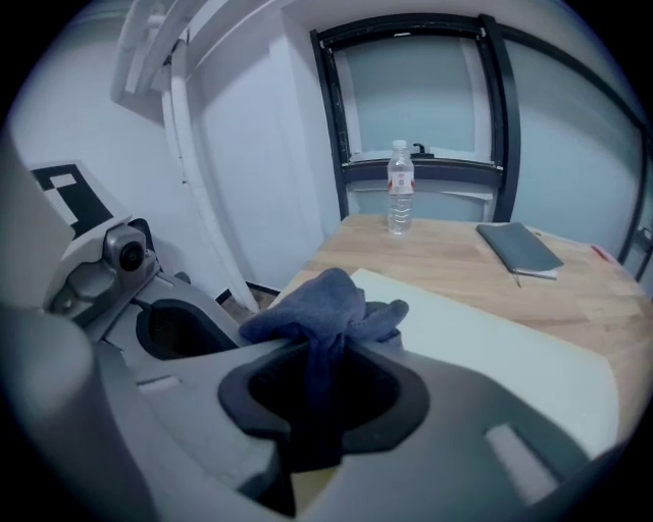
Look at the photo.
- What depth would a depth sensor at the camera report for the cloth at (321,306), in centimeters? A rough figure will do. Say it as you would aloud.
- eleven centimetres
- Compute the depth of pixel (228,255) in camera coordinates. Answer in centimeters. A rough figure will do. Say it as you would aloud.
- ninety-three centimetres
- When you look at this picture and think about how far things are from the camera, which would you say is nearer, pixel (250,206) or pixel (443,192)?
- pixel (443,192)
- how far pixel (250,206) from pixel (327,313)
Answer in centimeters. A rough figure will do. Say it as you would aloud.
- ninety-seven centimetres
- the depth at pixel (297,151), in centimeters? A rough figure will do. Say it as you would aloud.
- fifty-six centimetres
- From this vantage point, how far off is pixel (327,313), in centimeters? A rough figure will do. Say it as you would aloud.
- ten centimetres
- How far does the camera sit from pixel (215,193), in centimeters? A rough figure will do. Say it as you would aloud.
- ninety-two centimetres
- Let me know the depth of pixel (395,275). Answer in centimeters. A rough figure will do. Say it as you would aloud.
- twenty-six centimetres
